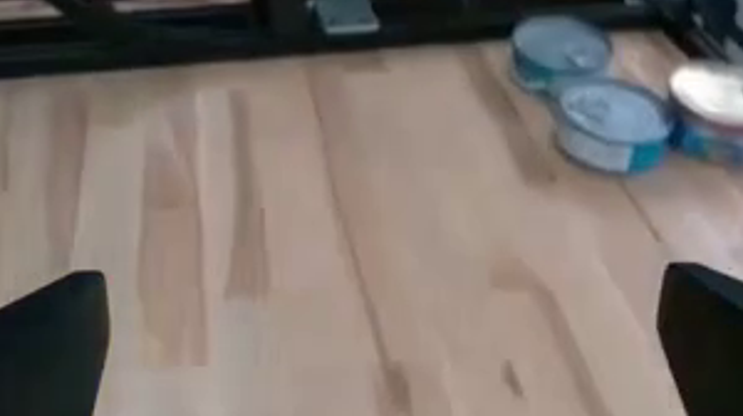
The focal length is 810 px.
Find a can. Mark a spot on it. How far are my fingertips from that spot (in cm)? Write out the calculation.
Where the fingertips would meet: at (407, 315), depth ≈ 10.9 cm
Can: at (615, 122), depth ≈ 61.0 cm
Ahead = object depth − fingertip depth = 61.0 − 10.9 = 50.1 cm
Right of the fingertips ≈ 20.6 cm
Down from the fingertips ≈ -6.0 cm
Straight-line distance = √(ahead² + right² + down²) = √(50.1² + 20.6² + (-6.0)²) = 54.5 cm
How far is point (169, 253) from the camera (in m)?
0.545
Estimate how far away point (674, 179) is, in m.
0.609
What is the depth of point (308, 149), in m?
0.633
